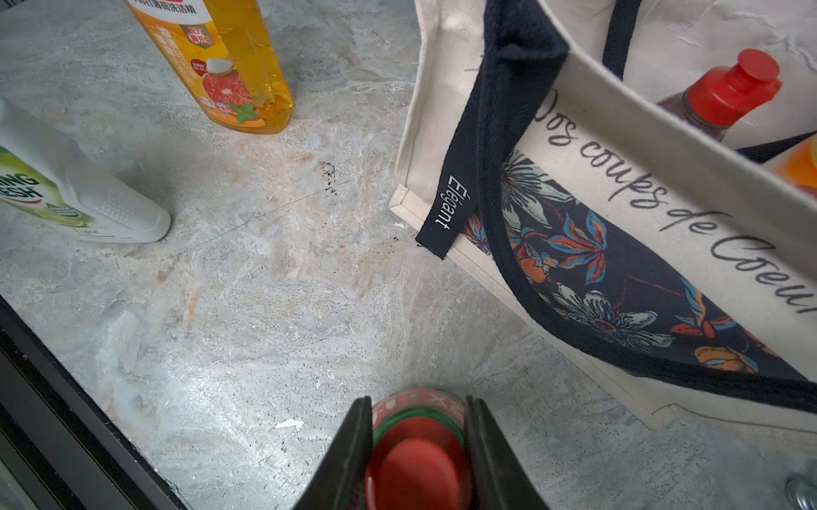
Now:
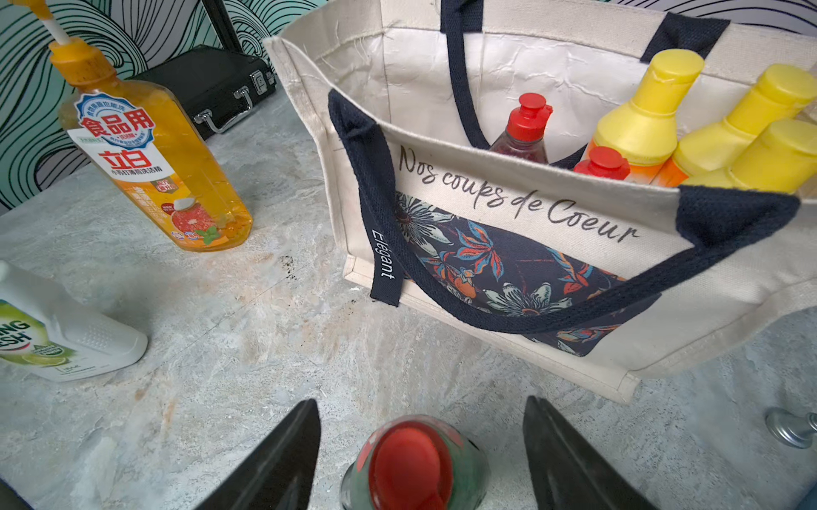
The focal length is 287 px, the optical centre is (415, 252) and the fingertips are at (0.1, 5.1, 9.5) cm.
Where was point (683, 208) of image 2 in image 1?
out of view
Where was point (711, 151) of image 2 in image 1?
out of view
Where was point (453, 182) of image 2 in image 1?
[597, 158]
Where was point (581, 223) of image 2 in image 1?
[759, 273]
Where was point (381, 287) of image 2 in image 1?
[430, 234]
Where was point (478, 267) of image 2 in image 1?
[568, 262]
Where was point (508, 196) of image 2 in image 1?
[668, 203]
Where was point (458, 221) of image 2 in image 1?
[575, 207]
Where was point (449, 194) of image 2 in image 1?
[581, 171]
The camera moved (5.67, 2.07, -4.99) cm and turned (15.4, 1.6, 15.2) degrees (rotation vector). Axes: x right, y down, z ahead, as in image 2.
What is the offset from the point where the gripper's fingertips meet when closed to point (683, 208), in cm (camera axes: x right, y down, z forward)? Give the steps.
In image 1: out of view, so can't triangulate
Estimated depth ≈ 12.3 cm
Right of the camera = (x − centre x) × depth ÷ focal length = (683 − 415) × 12.3 ÷ 287 = 11.5 cm
Down from the camera = (y − centre y) × depth ÷ focal length = (208 − 252) × 12.3 ÷ 287 = -1.9 cm
From the fingertips = (right, down, depth) − fingertips = (11.5, -1.9, 12.3) − (0.1, 5.1, 9.5) = (11.4, -7.0, 2.8) cm
Would the fingertips close on that exact spot? no
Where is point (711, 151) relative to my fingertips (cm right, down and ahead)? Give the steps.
In image 1: out of view, so can't triangulate
Estimated depth ≈ 18.9 cm
Right of the camera ≈ 19.5 cm
Down from the camera ≈ -6.2 cm
From the fingertips = (right, down, depth) − fingertips = (19.5, -6.2, 18.9) − (0.1, 5.1, 9.5) = (19.4, -11.3, 9.4) cm
Would the fingertips close on that exact spot? no
